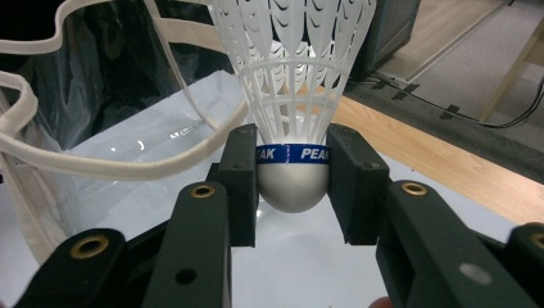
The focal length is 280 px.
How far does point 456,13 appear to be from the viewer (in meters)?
2.379

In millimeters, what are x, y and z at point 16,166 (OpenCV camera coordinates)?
(-136, 7, 148)

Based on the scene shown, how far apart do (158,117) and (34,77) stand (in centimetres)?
20.4

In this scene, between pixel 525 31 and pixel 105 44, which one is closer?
pixel 105 44

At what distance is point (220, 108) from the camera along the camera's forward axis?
0.468 metres

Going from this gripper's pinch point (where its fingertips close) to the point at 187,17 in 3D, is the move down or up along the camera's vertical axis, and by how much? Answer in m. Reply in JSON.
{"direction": "up", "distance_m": 0.161}

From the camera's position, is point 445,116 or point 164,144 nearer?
point 164,144

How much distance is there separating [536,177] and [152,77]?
1.571m

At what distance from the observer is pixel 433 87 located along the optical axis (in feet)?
5.518

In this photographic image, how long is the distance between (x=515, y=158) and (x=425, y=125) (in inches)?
15.98

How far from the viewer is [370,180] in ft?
0.246

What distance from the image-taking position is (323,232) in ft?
1.022

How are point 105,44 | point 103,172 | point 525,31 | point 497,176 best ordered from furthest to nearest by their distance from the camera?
point 525,31 > point 497,176 > point 105,44 > point 103,172

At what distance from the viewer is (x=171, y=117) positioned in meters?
0.471

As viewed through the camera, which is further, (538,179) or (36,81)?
(538,179)

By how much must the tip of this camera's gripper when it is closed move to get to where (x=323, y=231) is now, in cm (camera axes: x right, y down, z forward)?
(5.0, 8.1, 20.1)

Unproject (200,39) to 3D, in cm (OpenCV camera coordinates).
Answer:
(-7.9, -12.8, 31.1)

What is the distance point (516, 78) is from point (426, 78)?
563 millimetres

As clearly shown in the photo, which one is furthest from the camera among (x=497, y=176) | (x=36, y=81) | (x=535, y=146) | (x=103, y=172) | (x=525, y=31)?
(x=525, y=31)

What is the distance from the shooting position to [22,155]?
0.128 m

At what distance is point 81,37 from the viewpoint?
297 mm

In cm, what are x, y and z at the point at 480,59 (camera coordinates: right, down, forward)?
(140.8, -63.4, 186.4)

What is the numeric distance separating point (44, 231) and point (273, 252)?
7.94 inches

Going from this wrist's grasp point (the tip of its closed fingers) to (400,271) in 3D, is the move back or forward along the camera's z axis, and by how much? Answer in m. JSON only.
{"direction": "back", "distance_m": 0.044}

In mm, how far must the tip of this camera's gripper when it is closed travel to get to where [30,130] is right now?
162

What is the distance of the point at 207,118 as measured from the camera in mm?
444

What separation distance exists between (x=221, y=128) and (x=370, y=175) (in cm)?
7.9
